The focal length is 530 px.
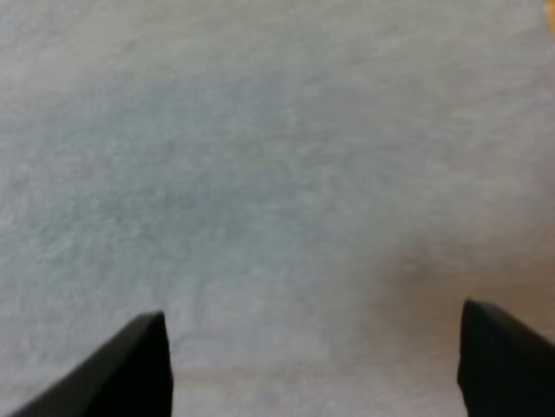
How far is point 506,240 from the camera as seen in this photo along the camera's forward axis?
0.738 ft

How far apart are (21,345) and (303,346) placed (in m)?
0.15

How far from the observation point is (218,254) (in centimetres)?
25.5

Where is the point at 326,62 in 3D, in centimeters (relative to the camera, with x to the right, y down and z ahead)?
(2.1, -7.5, 25.7)

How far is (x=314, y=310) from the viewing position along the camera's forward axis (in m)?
0.24

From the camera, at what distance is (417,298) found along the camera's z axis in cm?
22.9

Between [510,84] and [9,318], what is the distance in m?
0.27

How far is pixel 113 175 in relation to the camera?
275 millimetres

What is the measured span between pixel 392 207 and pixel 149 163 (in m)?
0.12

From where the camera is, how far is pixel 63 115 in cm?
28.7

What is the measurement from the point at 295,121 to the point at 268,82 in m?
0.03

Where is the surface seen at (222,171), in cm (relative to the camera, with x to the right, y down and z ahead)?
(-3.0, -2.2, 26.1)

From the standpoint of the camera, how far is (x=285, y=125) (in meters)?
0.26

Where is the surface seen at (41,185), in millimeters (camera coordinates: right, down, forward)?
(-130, -17, 284)

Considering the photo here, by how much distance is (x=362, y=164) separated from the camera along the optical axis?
0.24 meters

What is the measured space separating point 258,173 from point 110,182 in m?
0.08

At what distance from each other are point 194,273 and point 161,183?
4.9 centimetres

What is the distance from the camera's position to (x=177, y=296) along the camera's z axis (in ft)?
0.84
